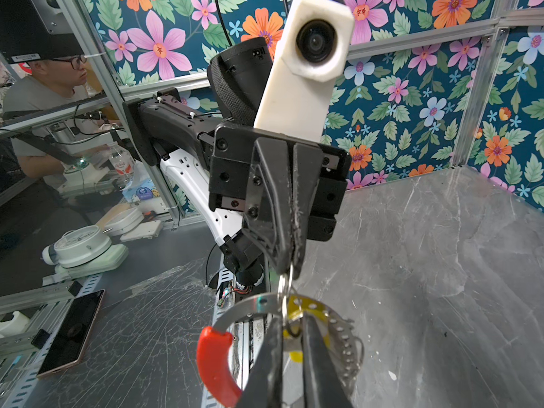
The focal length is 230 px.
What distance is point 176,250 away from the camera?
0.695m

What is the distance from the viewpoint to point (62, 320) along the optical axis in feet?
1.924

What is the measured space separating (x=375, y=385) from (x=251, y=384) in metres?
0.416

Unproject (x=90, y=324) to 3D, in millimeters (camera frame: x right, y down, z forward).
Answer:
(-401, 251, 556)

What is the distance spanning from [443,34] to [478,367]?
0.724 metres

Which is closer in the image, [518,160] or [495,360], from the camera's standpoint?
[495,360]

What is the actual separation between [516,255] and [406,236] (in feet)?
0.721

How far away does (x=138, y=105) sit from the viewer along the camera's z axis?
388mm

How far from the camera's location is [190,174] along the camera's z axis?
451 millimetres

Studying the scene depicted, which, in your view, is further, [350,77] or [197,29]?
[350,77]

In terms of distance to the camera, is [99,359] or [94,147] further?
[94,147]

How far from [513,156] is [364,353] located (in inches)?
27.03

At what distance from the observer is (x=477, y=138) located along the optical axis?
70.8cm

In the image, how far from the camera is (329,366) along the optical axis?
0.213 feet

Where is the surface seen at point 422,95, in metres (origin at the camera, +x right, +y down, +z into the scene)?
(0.473, -0.318, 0.670)

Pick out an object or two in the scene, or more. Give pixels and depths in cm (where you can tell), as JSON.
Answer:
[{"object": "phone", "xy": [71, 332], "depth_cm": 55.0}, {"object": "keyring", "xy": [242, 306]}, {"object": "yellow-tagged key", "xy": [298, 355]}]

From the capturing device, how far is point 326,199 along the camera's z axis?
17.9 cm

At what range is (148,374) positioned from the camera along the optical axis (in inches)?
17.87
